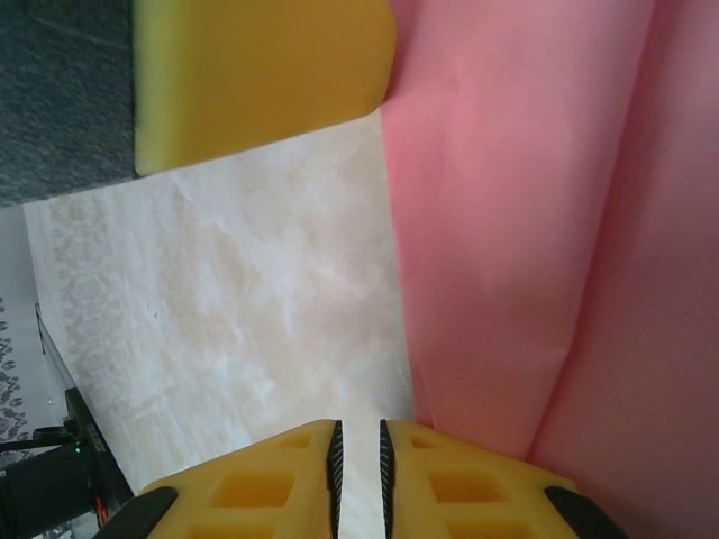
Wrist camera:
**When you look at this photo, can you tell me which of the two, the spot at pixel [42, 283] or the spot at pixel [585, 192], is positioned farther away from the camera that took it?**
spot at pixel [42, 283]

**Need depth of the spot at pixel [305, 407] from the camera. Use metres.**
0.127

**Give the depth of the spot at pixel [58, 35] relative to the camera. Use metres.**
0.043

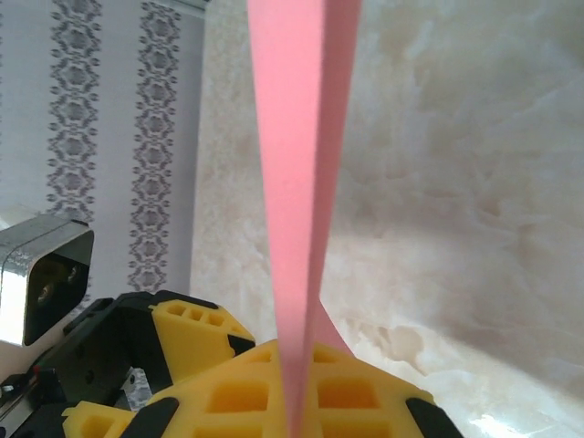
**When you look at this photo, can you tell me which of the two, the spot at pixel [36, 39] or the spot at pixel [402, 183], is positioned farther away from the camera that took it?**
spot at pixel [36, 39]

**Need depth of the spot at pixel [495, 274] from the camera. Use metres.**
0.191

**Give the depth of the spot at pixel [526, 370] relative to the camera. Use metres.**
0.177

